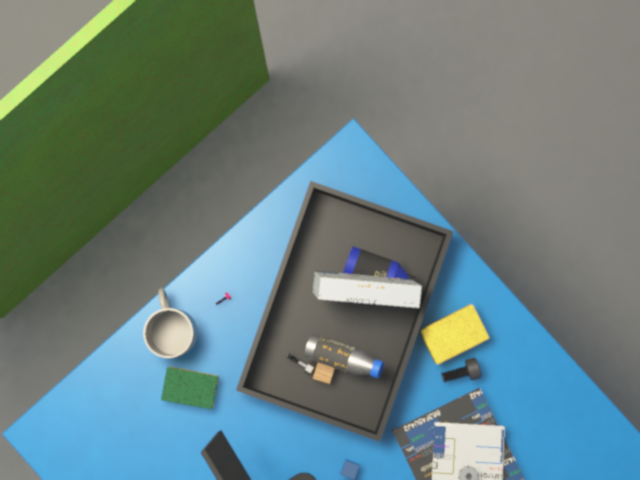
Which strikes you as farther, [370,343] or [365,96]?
[365,96]

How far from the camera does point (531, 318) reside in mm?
2294

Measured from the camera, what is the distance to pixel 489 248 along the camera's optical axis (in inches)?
122.24

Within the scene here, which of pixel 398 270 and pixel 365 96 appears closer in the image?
pixel 398 270

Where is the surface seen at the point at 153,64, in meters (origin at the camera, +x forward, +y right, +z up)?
(2.172, -0.278, 0.293)

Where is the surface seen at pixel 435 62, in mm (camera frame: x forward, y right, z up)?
(3129, 278, 427)

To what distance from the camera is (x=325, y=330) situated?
2289 mm

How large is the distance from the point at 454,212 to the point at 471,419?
0.927m

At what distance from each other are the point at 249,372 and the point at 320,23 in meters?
1.142

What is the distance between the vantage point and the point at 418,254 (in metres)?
2.297

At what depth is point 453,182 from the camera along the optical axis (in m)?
3.114

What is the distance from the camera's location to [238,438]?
2.282 metres

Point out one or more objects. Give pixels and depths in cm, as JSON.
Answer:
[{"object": "bolt", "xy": [464, 371], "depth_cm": 226.4}]

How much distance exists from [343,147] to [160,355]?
488 millimetres

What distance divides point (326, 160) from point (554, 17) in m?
1.071

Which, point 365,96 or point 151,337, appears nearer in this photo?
point 151,337

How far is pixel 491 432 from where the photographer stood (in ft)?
7.387

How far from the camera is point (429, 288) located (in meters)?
2.222
